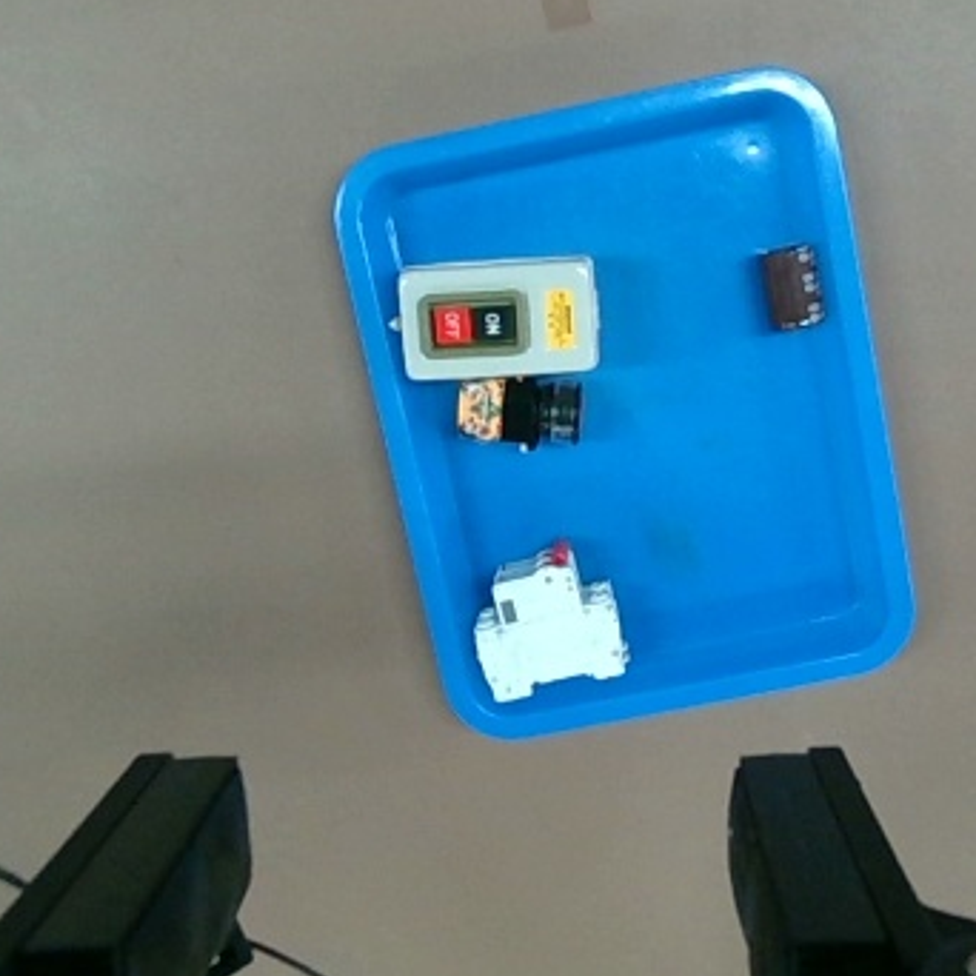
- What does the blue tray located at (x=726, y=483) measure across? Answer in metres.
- Maybe 0.259 metres.
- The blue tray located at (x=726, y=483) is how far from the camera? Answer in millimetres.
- Estimated at 621 millimetres.
